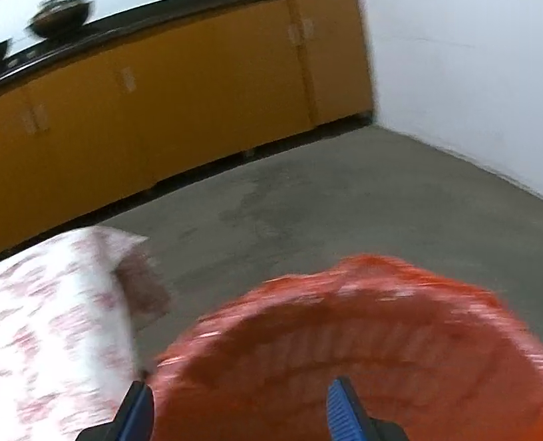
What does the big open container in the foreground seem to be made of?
Plastic
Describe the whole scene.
A large reddish, open container fills the lower right, with the dark tips of a gripper in front of it. A white cloth with a pink print is at the left, and beyond it are a grey floor, a row of brown cupboards with a dark top, and a pale wall. A dark rounded object sits on top of the cupboards.
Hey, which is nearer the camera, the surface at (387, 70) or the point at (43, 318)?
the point at (43, 318)
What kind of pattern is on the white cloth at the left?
A blotchy pink, floral-looking print
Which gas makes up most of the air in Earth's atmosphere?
Nitrogen
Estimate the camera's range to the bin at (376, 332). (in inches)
12.4 inches
